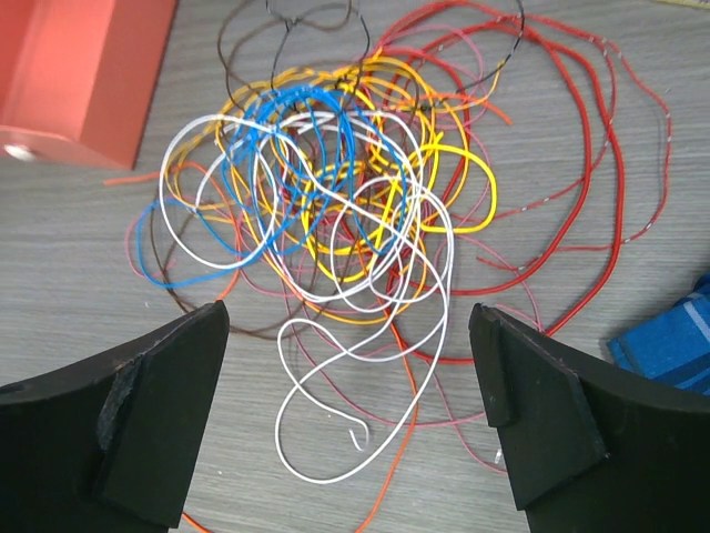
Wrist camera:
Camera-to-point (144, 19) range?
around 36.2 cm
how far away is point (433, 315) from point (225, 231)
around 17.3 cm
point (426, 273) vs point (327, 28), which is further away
point (327, 28)
